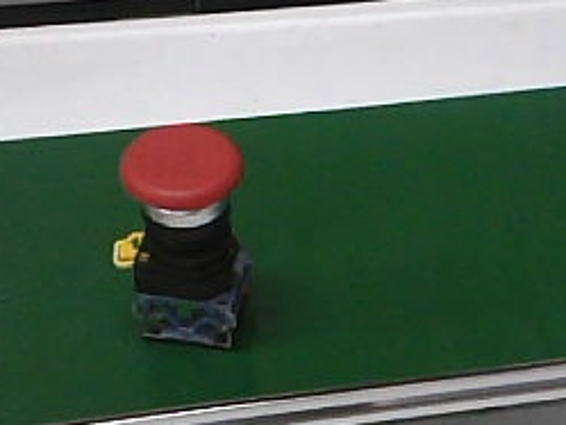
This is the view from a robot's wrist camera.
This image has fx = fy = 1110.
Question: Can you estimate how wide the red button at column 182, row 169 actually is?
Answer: Around 3.7 centimetres, I'd say.

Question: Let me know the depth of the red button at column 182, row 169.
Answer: I'd estimate 34.7 centimetres.

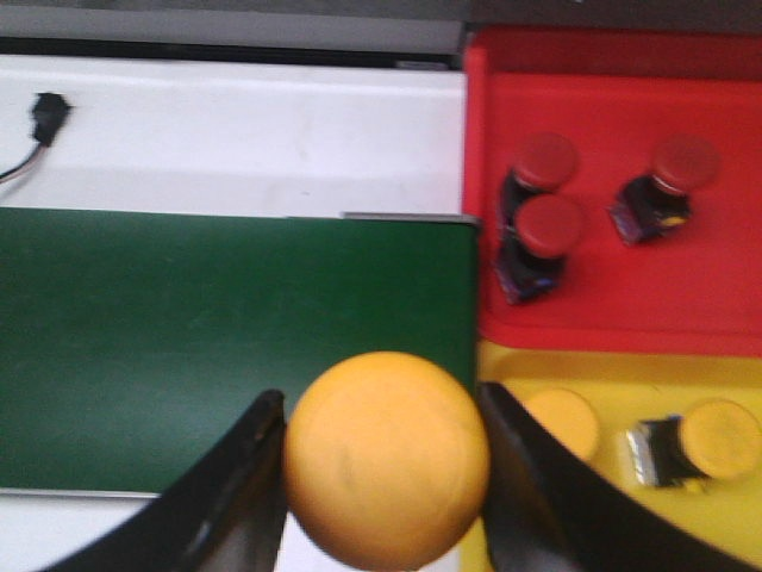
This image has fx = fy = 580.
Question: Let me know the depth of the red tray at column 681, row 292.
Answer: I'd estimate 37.7 centimetres.

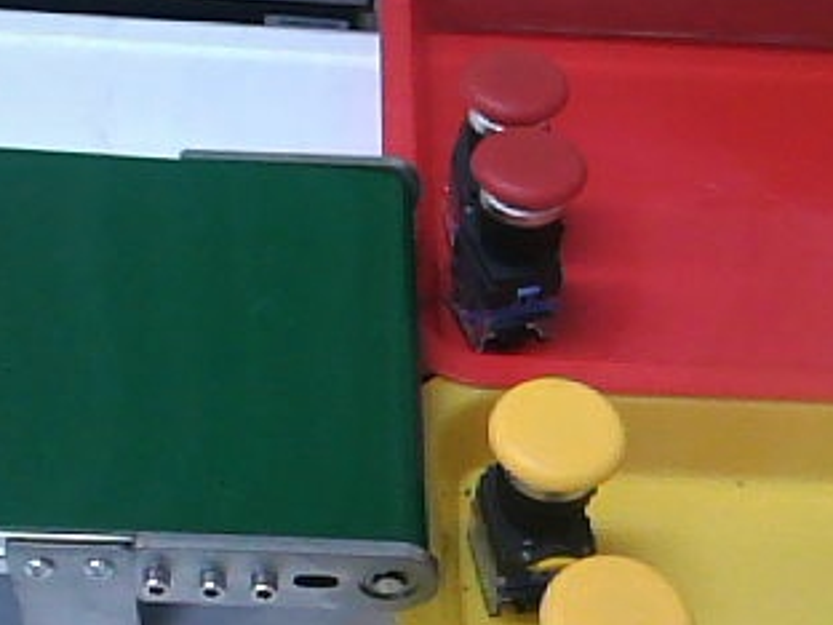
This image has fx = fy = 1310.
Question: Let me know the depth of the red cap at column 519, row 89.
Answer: I'd estimate 44.7 centimetres.

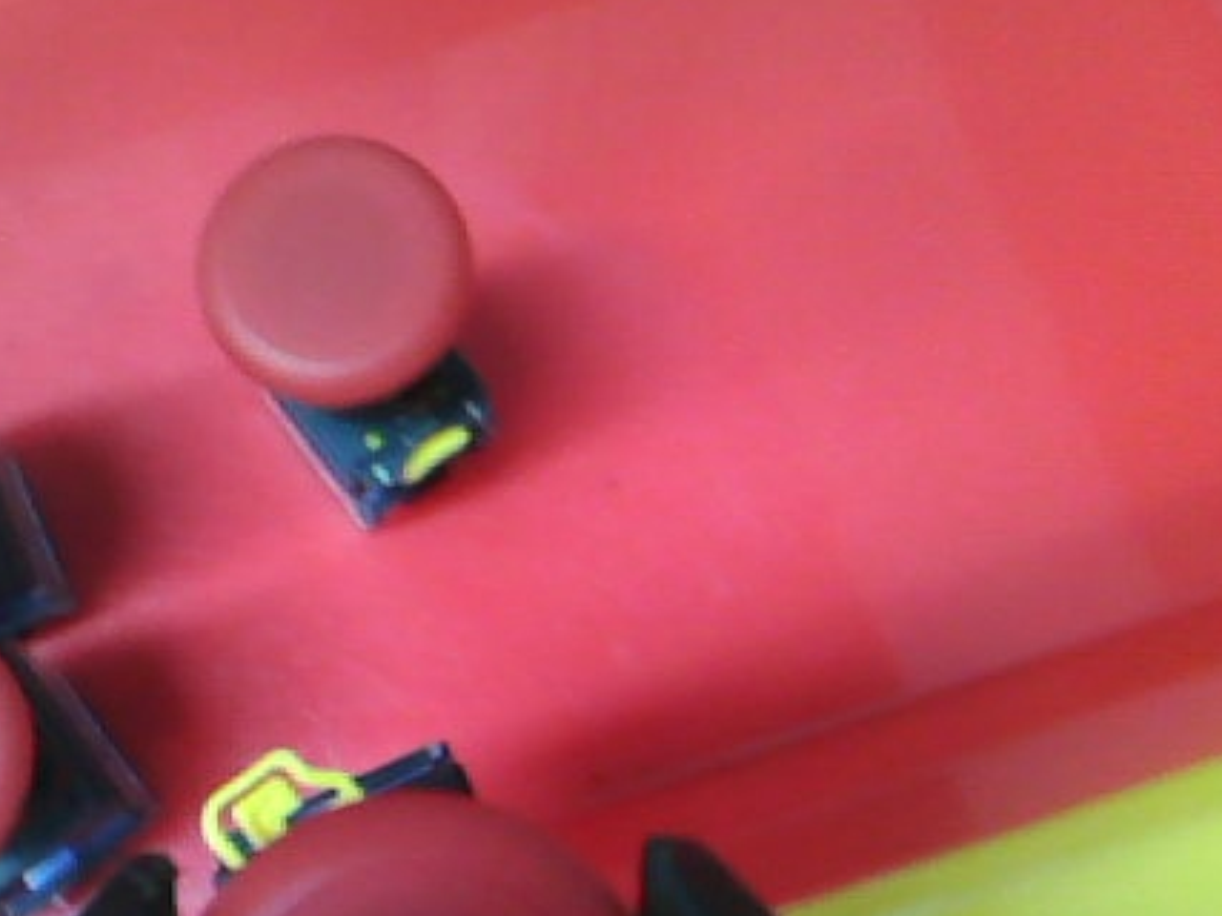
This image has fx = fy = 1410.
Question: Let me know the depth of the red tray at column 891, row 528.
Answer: I'd estimate 25.7 centimetres.

